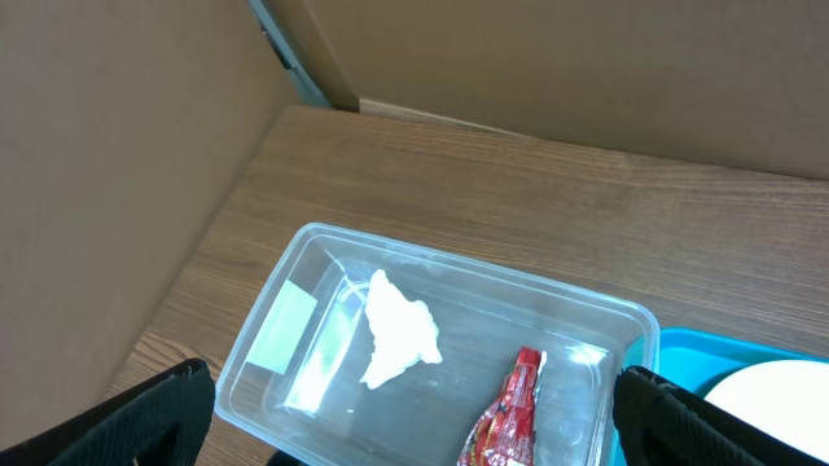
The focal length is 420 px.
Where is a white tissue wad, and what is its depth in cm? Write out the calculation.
Pixel: (402, 324)
Endpoints: (370, 329), (437, 333)
Apparent size = √((437 − 370)² + (333 − 329)²) = 67 px
True size ≈ 6.4 cm
Depth = focal length × true size ÷ apparent size = 420 × 6.4 ÷ 67 = 40.1 cm
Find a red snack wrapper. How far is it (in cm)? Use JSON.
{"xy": [499, 445], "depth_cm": 34.4}
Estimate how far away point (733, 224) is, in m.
0.42
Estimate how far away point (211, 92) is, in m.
0.55
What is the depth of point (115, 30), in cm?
43.5
